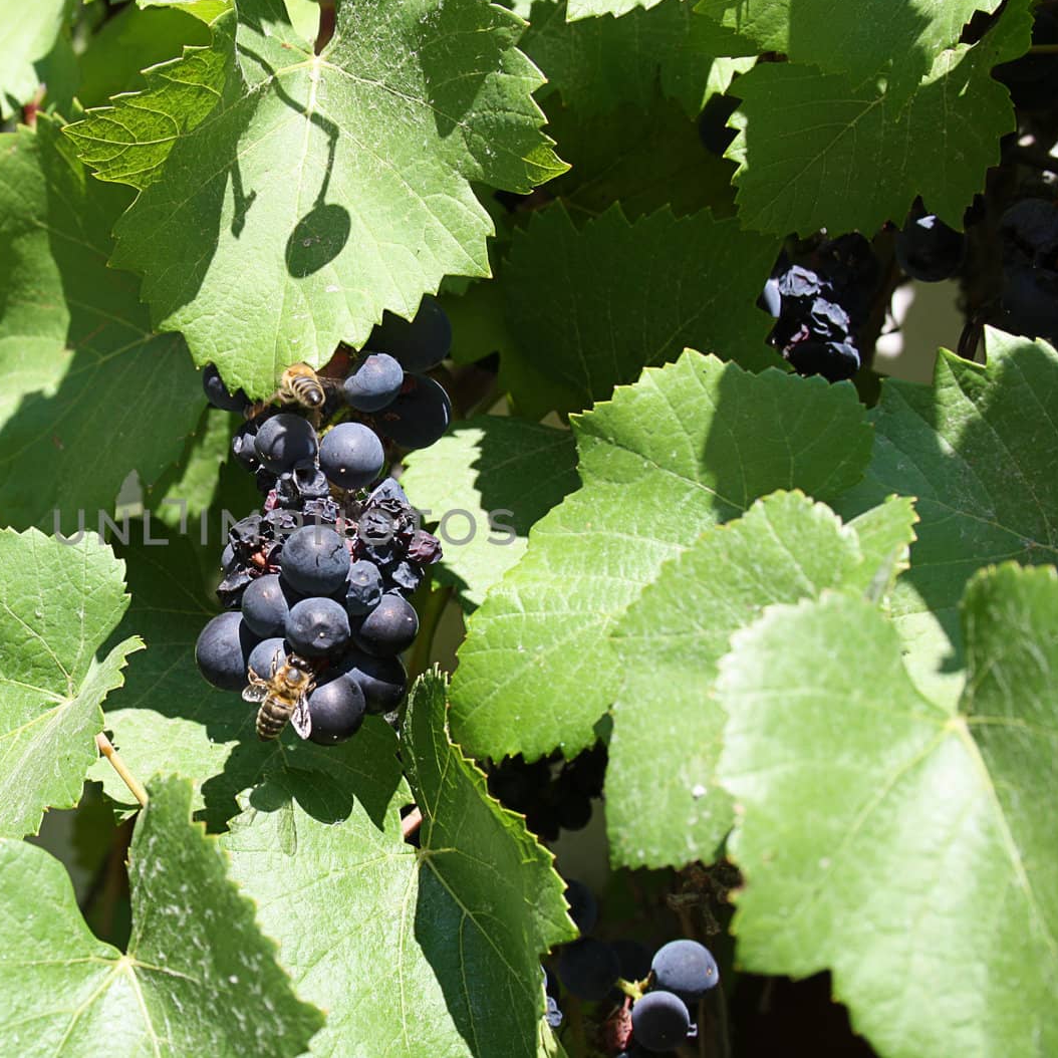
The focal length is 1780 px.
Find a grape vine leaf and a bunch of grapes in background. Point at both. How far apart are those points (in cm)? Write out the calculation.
Grape vine leaf: pixel (634, 532), depth ≈ 31.3 cm
Bunch of grapes in background: pixel (329, 525), depth ≈ 32.7 cm
Offset in the image plane ≈ 5.3 cm
Depth offset = 32.7 − 31.3 = 1.4 cm
Total distance = √(offset in the image plane² + depth offset²) = √(5.3² + 1.4²) = 5.5 cm
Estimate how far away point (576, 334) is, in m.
0.39
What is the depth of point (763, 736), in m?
0.25
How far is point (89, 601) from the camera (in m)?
0.35
